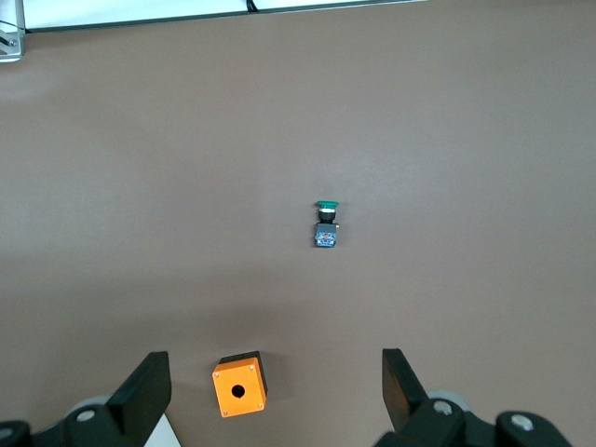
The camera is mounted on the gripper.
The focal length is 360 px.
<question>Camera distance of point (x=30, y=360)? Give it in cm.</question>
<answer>66.0 cm</answer>
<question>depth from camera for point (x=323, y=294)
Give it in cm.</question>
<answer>64.6 cm</answer>
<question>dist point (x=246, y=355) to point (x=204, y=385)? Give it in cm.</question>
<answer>9.9 cm</answer>
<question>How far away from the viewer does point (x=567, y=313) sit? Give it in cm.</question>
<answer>63.8 cm</answer>
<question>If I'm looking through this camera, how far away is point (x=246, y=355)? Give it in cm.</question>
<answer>64.7 cm</answer>
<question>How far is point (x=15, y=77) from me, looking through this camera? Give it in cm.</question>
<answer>63.9 cm</answer>
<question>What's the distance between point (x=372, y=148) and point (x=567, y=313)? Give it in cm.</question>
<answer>45.8 cm</answer>
